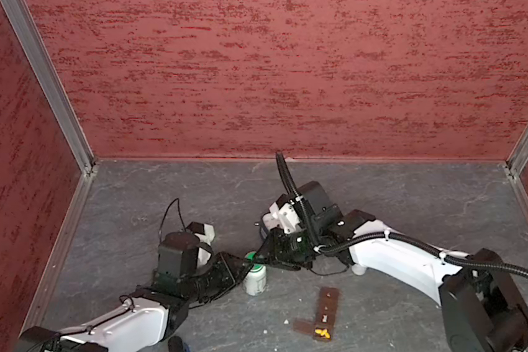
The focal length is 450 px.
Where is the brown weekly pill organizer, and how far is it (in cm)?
(322, 328), 92.6 cm
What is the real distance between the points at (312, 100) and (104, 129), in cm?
55.8
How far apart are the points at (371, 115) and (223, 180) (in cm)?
42.1
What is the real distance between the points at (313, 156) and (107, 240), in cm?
58.6
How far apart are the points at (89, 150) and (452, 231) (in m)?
0.990
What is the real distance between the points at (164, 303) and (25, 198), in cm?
53.9
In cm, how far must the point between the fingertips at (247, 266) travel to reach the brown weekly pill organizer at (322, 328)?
20.2
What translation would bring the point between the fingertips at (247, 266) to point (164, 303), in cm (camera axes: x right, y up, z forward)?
-10.3, -2.2, -24.8
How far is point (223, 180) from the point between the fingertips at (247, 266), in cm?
35.9
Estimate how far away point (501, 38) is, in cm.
98.4
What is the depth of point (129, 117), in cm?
116.3
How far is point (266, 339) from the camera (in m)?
0.923
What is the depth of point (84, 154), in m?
1.241
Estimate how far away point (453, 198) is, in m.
1.161
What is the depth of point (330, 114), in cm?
114.3
